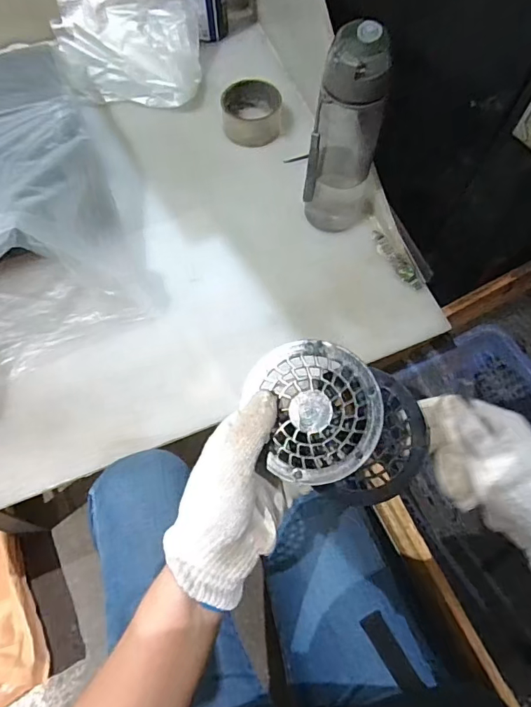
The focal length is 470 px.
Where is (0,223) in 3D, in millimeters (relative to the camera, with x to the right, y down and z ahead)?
(-241, -118, 427)

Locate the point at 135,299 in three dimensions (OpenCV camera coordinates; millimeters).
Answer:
(-155, -65, 558)

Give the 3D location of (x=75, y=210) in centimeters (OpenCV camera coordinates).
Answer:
(-21.3, -16.0, 52.4)

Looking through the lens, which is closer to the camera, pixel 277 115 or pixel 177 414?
pixel 177 414

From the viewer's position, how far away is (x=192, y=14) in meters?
0.714

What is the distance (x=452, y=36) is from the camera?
1.904 feet

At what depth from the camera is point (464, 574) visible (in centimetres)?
82.5

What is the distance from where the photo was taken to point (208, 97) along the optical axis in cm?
74.1

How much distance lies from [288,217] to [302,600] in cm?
47.3

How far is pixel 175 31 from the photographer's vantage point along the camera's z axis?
0.711 m

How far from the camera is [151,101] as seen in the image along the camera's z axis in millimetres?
716

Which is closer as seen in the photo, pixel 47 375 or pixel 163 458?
pixel 163 458

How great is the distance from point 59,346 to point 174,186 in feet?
0.929

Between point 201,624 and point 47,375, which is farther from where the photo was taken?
point 47,375

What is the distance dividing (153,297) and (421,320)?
1.096 ft

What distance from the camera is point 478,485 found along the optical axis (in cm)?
32.4

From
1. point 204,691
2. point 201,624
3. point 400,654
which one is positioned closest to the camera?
point 201,624

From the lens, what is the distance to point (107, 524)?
0.443 metres

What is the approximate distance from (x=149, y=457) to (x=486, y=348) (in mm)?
551

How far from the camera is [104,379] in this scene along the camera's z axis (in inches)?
21.69

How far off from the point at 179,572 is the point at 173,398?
262 millimetres

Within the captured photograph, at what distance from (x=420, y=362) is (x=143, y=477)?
46.2 cm

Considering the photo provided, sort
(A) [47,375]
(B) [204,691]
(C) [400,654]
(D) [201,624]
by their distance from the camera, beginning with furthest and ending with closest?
(A) [47,375] → (C) [400,654] → (B) [204,691] → (D) [201,624]
